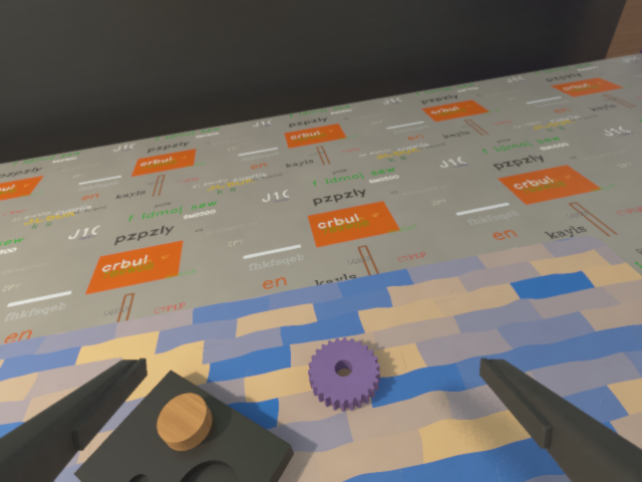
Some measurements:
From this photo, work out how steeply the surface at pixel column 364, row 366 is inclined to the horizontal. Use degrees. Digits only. 0
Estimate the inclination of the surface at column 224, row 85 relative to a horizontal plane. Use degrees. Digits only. 90
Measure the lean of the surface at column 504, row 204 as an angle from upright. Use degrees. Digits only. 90
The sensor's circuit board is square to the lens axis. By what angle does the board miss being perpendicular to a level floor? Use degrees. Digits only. 41
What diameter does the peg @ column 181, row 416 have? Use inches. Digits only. 0.9
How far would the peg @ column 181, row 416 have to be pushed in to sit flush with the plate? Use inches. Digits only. 0.4
